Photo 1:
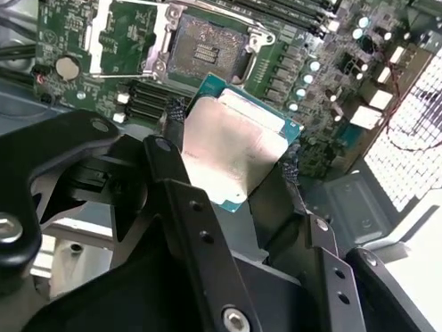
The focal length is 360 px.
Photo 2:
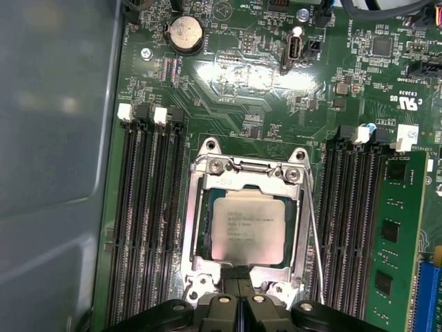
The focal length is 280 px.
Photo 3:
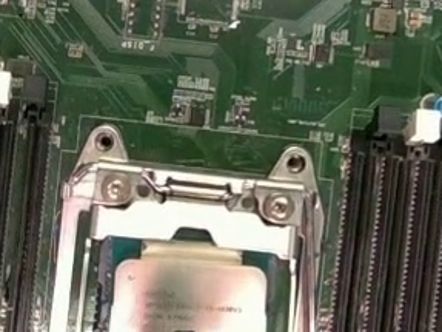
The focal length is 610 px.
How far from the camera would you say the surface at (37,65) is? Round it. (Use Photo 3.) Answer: 0.17 metres
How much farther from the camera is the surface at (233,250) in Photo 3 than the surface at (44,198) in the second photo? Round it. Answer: 0.06 metres
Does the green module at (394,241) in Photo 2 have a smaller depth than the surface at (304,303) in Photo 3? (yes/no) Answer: Yes
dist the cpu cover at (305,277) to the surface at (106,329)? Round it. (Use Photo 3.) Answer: 0.06 metres
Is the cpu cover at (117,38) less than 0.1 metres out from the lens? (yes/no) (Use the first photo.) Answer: No
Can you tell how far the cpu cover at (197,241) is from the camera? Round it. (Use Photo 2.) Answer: 0.17 metres
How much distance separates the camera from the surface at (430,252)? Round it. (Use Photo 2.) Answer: 0.17 metres
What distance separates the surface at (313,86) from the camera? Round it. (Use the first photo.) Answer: 0.33 metres
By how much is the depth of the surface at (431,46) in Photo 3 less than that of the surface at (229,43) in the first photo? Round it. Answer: 0.11 metres
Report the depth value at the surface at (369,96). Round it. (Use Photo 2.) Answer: 0.17 metres
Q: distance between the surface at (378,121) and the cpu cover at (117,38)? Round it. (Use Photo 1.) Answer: 0.24 metres
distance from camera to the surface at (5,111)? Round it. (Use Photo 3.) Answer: 0.16 metres
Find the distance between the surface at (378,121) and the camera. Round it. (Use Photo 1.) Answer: 0.32 metres
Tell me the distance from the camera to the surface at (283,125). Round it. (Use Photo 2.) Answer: 0.17 metres
